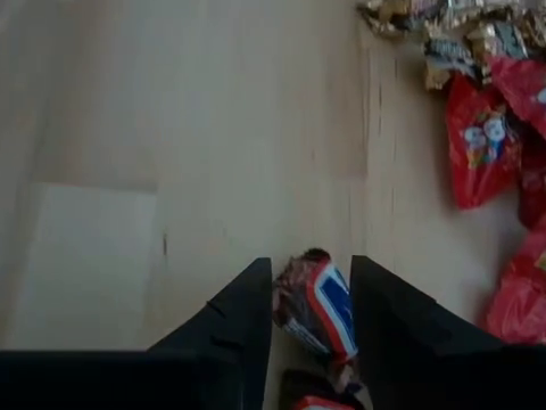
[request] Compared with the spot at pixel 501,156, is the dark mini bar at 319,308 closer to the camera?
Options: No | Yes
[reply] Yes
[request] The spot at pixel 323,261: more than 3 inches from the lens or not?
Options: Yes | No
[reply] Yes
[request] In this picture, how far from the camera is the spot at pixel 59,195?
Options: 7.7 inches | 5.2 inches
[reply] 5.2 inches
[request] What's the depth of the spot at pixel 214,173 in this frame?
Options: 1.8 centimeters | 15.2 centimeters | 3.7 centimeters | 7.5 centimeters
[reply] 15.2 centimeters
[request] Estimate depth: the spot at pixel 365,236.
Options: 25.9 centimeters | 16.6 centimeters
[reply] 16.6 centimeters
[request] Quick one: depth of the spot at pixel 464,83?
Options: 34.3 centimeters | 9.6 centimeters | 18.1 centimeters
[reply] 18.1 centimeters
